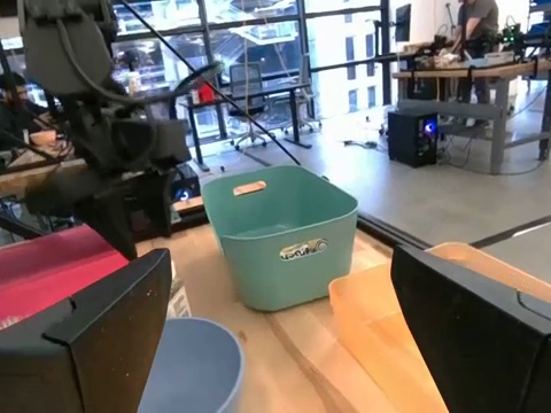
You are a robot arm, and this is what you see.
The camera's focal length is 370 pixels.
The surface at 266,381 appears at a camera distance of 0.385 metres.
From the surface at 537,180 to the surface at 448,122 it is 0.949 metres.
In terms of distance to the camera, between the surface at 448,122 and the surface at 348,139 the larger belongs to the surface at 348,139.
